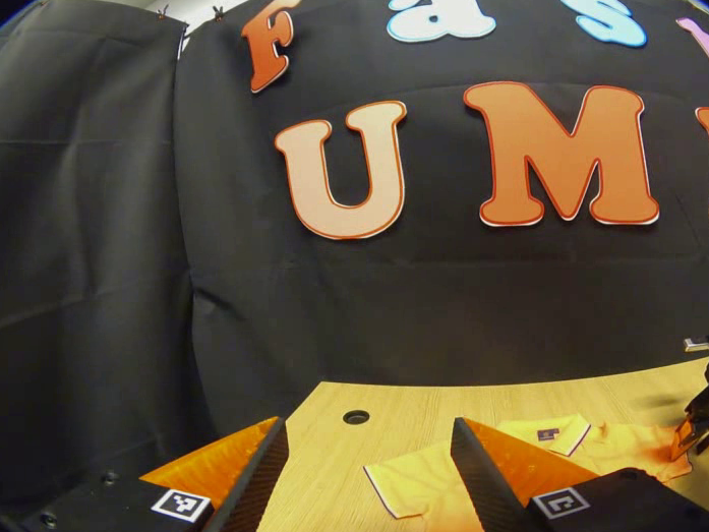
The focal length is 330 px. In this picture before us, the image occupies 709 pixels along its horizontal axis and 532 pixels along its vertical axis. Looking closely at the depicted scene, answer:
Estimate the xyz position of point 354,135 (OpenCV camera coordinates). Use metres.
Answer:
(-0.002, -0.321, 0.654)

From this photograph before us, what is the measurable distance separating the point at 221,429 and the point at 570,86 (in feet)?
4.123

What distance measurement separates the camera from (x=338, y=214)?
69.8 cm

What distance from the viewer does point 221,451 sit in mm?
107

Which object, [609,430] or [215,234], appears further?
[215,234]

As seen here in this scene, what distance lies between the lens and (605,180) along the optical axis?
0.468 metres

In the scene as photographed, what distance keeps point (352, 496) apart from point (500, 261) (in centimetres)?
55.3

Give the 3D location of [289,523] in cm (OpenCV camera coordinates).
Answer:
(-10.1, 41.9, 32.0)

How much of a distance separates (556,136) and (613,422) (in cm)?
63.2

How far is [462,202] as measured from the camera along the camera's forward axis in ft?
1.977

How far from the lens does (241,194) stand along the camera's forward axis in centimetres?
77.8

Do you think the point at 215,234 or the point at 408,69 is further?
the point at 215,234

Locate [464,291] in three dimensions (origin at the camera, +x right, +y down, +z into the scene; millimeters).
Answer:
(226, 58, 639)

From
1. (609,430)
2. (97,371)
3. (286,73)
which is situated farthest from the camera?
(286,73)

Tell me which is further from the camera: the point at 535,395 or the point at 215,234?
the point at 215,234

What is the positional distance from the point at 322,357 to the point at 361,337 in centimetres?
13.0

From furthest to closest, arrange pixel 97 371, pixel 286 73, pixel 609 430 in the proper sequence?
1. pixel 286 73
2. pixel 97 371
3. pixel 609 430

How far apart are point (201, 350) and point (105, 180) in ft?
1.817

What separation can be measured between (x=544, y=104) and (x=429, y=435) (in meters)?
0.767

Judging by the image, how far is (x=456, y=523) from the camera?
0.937 feet

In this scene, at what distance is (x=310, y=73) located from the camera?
668 millimetres

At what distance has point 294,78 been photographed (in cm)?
68.8

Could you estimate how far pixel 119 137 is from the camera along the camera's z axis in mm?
639
